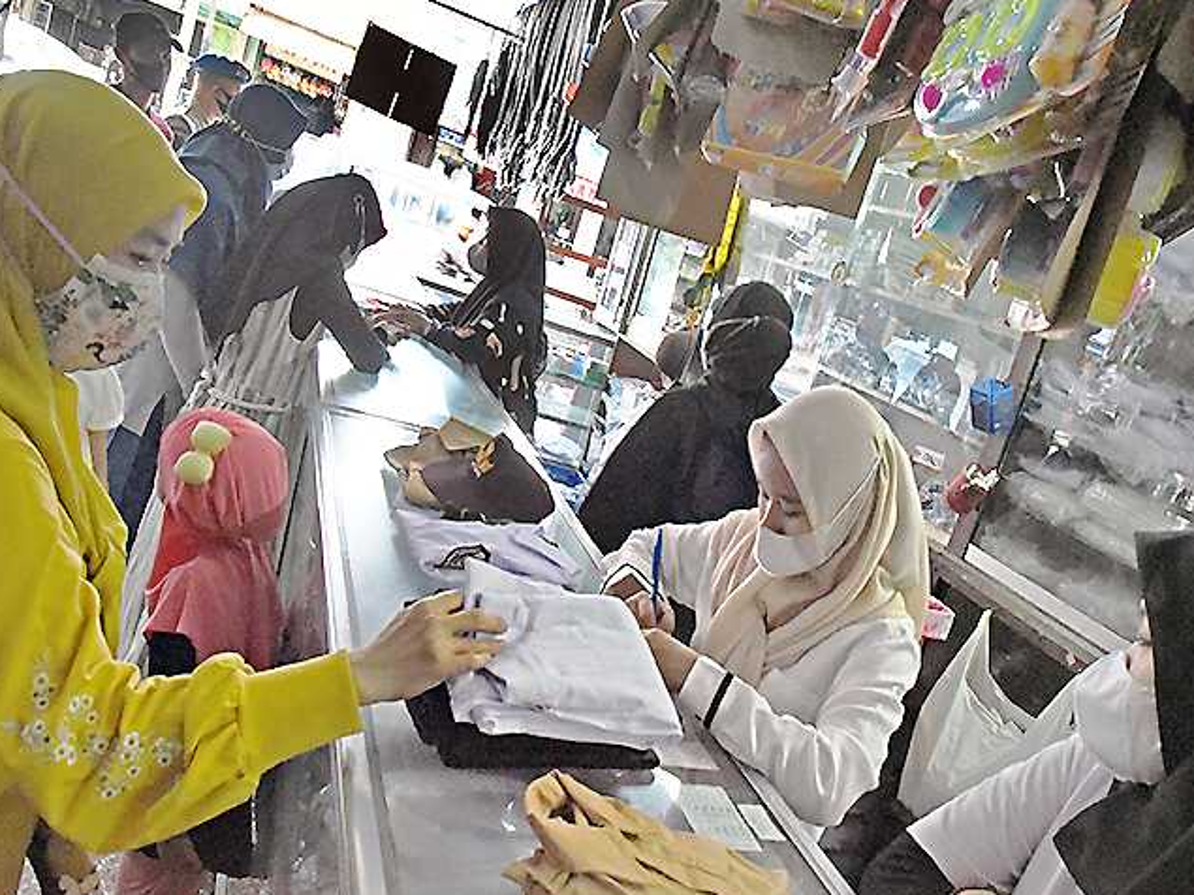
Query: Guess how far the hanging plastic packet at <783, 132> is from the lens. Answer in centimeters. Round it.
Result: It's about 188 cm away.
